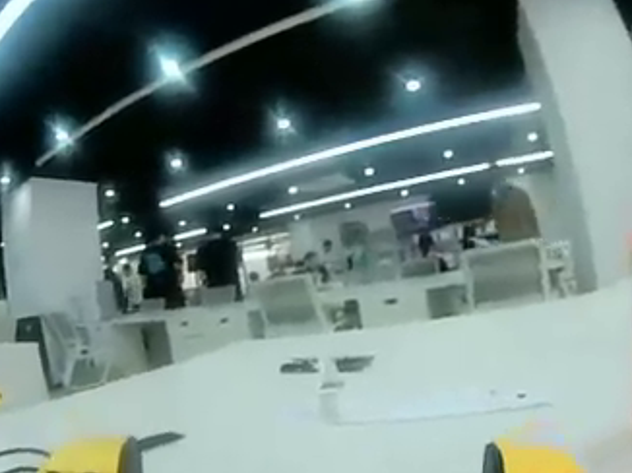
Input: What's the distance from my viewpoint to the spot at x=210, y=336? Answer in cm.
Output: 267 cm
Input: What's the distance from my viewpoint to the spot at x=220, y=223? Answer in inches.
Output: 193 in
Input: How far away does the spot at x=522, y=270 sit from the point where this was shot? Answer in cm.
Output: 182 cm
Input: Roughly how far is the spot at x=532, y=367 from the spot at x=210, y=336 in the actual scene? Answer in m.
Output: 2.52 m
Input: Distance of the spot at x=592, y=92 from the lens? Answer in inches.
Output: 80 in
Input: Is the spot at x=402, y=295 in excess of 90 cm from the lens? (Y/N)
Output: Y
